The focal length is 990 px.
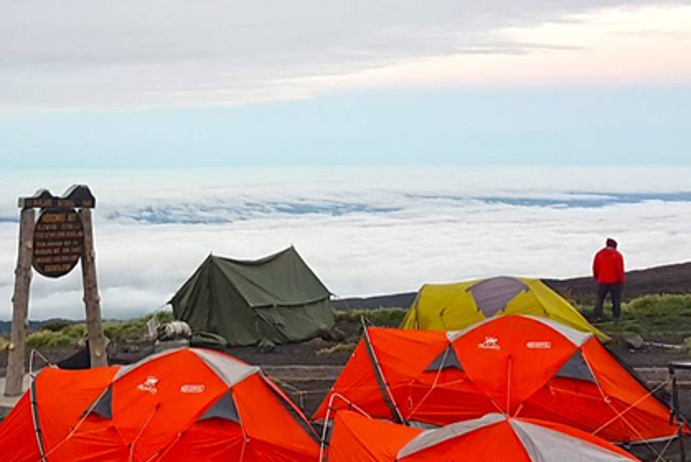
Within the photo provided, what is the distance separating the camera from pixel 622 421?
40.9 feet

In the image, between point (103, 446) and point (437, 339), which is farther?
point (437, 339)

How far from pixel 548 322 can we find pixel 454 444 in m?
5.57

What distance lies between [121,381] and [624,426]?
618 cm

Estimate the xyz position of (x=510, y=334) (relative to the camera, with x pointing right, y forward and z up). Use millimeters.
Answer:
(2172, 13126, -1354)

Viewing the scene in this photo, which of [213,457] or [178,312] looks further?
[178,312]

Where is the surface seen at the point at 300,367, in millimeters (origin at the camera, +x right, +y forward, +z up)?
(-882, 19924, -2699)

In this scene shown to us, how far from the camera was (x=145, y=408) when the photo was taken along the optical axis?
37.4 feet

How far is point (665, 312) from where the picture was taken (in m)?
25.7

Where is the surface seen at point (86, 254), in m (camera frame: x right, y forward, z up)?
(-3.99, 15.40, -0.37)

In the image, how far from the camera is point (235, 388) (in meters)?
11.4

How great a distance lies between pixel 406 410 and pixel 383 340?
42.0 inches

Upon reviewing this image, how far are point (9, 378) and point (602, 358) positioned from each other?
27.3ft

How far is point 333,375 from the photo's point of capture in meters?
18.6

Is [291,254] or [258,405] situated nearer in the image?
[258,405]

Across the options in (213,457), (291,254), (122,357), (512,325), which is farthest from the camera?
(291,254)

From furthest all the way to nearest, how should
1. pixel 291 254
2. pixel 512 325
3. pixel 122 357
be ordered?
pixel 291 254 → pixel 122 357 → pixel 512 325

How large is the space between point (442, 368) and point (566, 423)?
1.73 meters

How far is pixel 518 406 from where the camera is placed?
1264 centimetres

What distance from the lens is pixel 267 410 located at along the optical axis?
11.5m

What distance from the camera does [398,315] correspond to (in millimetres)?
27634

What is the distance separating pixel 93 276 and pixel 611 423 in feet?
26.4

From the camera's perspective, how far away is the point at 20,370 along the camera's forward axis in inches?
562
